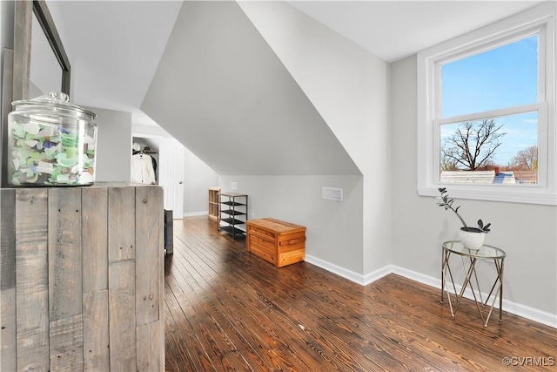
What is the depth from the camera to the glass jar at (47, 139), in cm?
77.3
